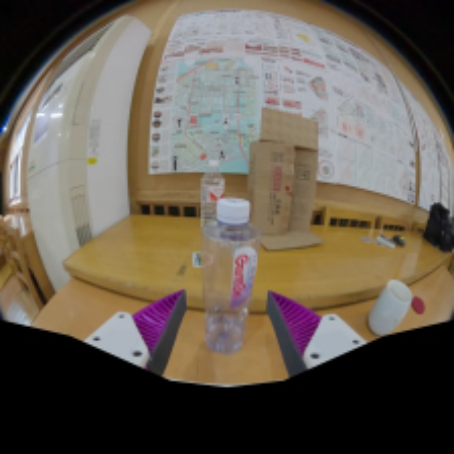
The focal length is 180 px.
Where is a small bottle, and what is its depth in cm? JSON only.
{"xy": [230, 246], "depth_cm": 16.3}
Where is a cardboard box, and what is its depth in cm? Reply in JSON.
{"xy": [284, 161], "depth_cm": 48.0}
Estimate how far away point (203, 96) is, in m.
0.599
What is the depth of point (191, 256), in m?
0.431
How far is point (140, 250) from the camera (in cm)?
44.0
